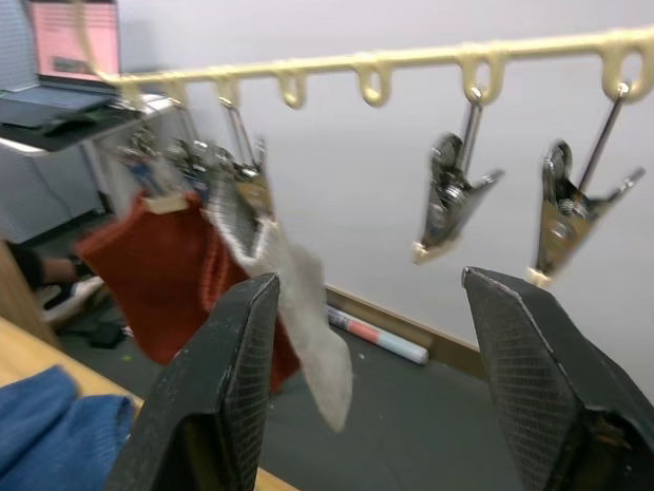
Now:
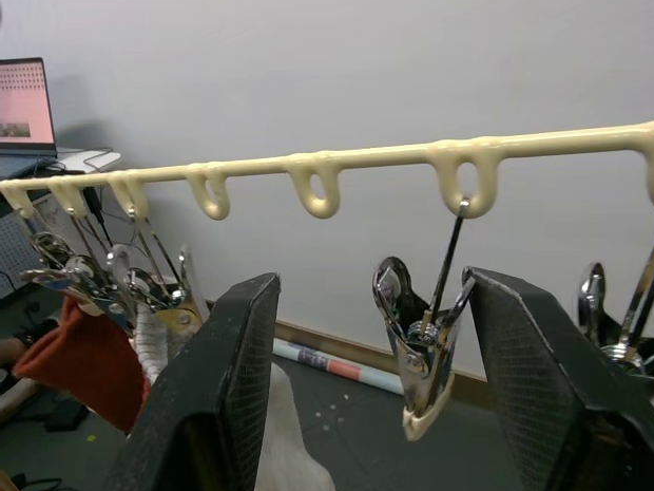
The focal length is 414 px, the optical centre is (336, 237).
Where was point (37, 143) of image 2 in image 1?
[103, 81]
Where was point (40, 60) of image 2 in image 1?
[114, 2]
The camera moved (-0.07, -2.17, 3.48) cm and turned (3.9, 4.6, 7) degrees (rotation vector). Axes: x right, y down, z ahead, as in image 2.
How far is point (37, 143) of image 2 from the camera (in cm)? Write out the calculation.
Same point in image 1: (103, 81)
Lens distortion: small
Without the rotation = (103, 81) rotated by (-3.9, -4.6, -7) degrees = (46, 137)
Shift in x = 46 - 37 = 9 px, too small to triangulate
Depth ≈ 100.1 cm
